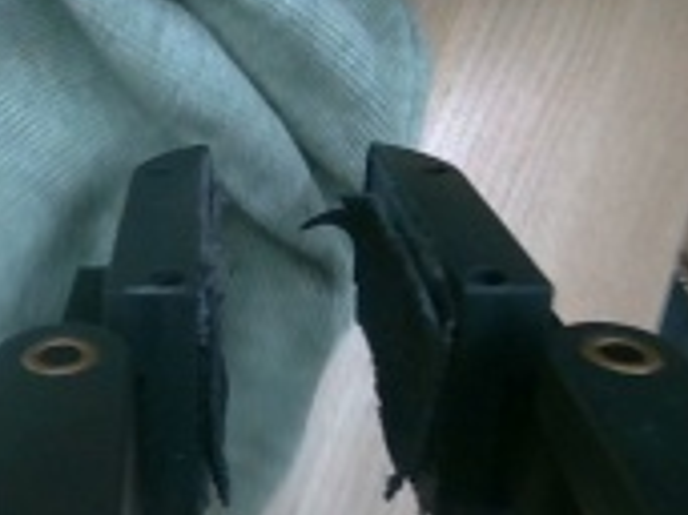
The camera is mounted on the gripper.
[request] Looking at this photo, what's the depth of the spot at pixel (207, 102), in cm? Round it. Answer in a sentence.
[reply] Seen from the camera, the spot at pixel (207, 102) lies at a depth of 9 cm.
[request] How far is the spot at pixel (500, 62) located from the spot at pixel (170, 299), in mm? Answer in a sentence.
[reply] In the real scene, the spot at pixel (500, 62) and the spot at pixel (170, 299) are separated by 104 mm, point to point.
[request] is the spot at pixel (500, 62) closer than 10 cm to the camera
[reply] No.
